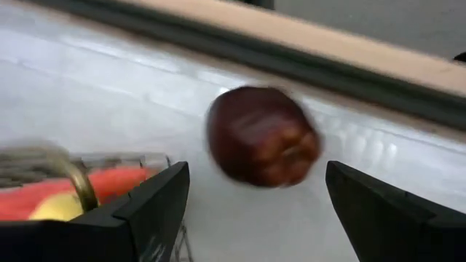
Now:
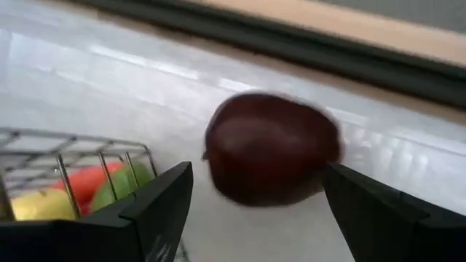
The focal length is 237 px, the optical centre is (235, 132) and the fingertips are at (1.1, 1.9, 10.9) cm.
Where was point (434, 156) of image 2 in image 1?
[402, 145]
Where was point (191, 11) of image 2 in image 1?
[161, 20]
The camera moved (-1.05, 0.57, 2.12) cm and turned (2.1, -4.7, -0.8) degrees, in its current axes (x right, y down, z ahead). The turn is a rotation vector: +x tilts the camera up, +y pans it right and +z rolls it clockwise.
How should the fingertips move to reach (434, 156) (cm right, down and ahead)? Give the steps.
Same point in image 1: (402, 145)
Lens distortion: small
With the camera's turn undone = (402, 145) rotated by (-2.1, 4.7, 0.8) degrees = (433, 158)
Shift in y = 158 - 156 = 2 px, too small to triangulate
Depth: about 14.7 cm
Right of the camera: about 12.5 cm
Down from the camera: about 1.6 cm
From the fingertips = (right, down, depth) - fingertips = (12.5, 1.6, 14.7) - (1.1, 1.9, 10.9) = (11.4, -0.3, 3.8) cm
If I closed now, would that point be between the fingertips? no
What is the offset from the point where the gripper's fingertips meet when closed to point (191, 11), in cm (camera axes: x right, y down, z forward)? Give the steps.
Same point in image 1: (161, 20)
Lens distortion: small
With the camera's turn undone = (161, 20) rotated by (-2.1, 4.7, 0.8) degrees = (184, 32)
Shift in y = 32 - 11 = 21 px
Pixels from centre = 32 - 132 = -100 px
Depth = (focal length * move down - pixels from centre * move ahead) / shift = (237 * 0.57 - (-100) * 2.12) / 21 = (135.09 - (-212)) / 21 = 347.09 / 21 = 16.5 cm
Right of the camera = (x - centre x) * depth / focal length = (191 - 235) * 16.5 / 237 = -3.1 cm
Down from the camera = (y - centre y) * depth / focal length = (11 - 132) * 16.5 / 237 = -8.4 cm
From the fingertips = (right, down, depth) - fingertips = (-3.1, -8.4, 16.5) - (1.1, 1.9, 10.9) = (-4.2, -10.3, 5.6) cm
If I closed now, would that point be between the fingertips? no
